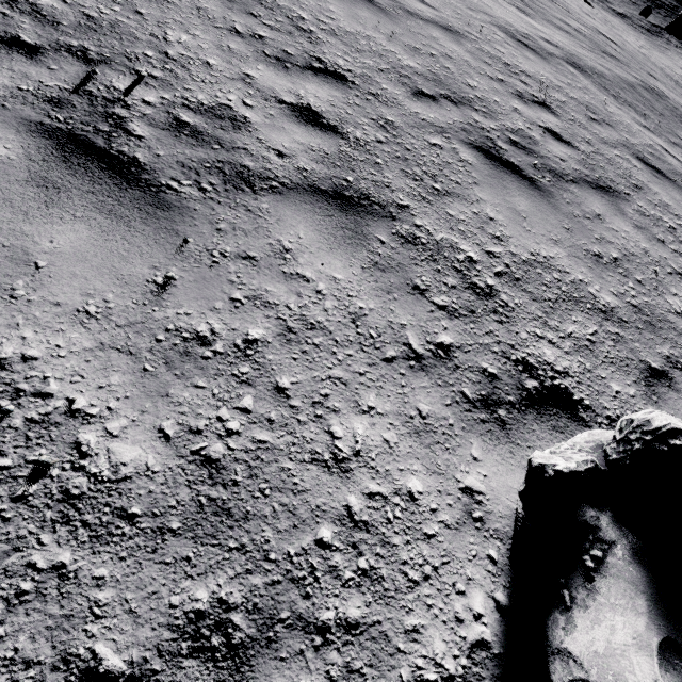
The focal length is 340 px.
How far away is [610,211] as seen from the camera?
14.4ft

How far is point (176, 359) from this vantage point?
1.80 m

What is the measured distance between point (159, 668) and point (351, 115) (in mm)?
4341

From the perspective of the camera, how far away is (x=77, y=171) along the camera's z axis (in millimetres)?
2203

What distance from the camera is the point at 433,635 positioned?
152 cm

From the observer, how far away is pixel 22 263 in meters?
1.81

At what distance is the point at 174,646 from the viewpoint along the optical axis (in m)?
1.27

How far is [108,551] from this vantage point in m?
1.35

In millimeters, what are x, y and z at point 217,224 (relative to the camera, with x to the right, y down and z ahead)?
(-844, -800, 2338)

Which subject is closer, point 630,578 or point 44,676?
point 44,676

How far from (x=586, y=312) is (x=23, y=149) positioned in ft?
14.7

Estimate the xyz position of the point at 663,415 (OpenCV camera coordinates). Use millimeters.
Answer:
(1482, 340, 1567)

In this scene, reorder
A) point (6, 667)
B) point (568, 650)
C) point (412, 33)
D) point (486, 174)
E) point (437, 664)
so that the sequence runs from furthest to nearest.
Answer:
1. point (412, 33)
2. point (486, 174)
3. point (437, 664)
4. point (568, 650)
5. point (6, 667)

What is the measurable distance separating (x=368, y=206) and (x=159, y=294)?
184cm

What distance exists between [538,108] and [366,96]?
3.53 m

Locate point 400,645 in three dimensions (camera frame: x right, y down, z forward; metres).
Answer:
(0.25, 1.31, 1.46)

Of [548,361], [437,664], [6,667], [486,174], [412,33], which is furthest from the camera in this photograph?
[412,33]

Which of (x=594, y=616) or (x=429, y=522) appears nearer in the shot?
(x=594, y=616)

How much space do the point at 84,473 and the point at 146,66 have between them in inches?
132

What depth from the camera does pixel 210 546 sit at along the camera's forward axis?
1.45 metres

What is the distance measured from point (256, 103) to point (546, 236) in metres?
3.18

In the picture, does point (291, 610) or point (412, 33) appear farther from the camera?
point (412, 33)

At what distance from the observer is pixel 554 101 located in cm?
607
